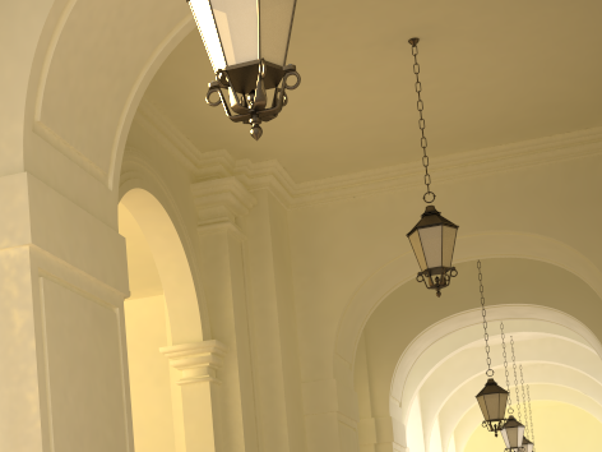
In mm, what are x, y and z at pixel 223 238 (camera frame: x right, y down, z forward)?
(-916, 143, 13515)

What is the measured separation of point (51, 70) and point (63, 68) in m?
0.13

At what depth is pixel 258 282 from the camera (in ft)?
46.2

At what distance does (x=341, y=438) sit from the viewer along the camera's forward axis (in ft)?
47.5

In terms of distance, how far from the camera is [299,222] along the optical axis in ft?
50.0

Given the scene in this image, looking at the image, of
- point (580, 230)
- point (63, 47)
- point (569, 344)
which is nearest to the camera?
point (63, 47)

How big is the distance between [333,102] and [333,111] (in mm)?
245

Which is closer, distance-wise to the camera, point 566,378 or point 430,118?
point 430,118

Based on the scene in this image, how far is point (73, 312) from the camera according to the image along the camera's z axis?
272 inches

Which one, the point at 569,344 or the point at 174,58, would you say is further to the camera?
the point at 569,344

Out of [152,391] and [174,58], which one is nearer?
[174,58]

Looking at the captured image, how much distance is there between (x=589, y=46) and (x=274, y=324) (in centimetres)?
466

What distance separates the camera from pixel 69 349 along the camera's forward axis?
6.76 metres

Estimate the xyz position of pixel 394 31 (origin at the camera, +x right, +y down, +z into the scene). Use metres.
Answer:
(0.87, -1.79, 11.41)

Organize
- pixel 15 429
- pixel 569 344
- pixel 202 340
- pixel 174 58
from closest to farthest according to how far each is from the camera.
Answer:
pixel 15 429 < pixel 174 58 < pixel 202 340 < pixel 569 344

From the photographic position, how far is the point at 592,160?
14.5 m

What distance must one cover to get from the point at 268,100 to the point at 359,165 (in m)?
2.52

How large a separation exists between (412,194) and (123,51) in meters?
7.74

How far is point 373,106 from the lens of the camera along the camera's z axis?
13.0 m

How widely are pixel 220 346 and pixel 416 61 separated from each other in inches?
147

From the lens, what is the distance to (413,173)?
1490 centimetres

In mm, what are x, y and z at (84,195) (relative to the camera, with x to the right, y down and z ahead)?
(-1414, -197, 7442)

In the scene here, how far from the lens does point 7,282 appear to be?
6.46m
